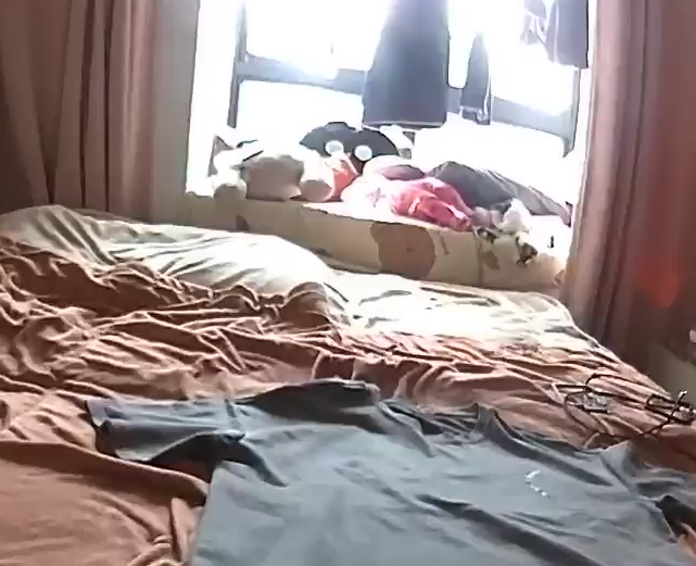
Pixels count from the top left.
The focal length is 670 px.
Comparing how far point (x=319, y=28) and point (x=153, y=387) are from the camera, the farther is point (x=319, y=28).
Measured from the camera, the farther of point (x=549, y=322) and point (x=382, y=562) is point (x=549, y=322).
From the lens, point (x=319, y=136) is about 2.60 meters away.
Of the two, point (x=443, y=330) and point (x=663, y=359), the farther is point (x=663, y=359).
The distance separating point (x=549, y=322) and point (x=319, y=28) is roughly 1.56 meters.
